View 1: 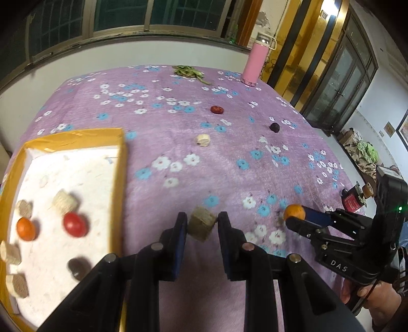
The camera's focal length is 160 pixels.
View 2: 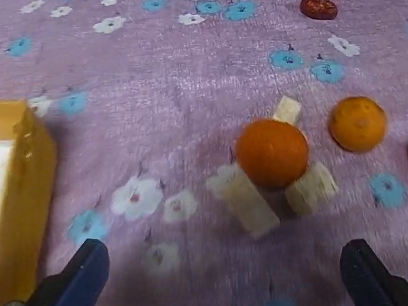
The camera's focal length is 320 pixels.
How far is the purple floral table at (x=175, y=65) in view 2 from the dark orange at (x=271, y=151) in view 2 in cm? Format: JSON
{"value_cm": 10.0}
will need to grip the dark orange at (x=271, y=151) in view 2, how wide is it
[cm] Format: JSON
{"value_cm": 3.2}
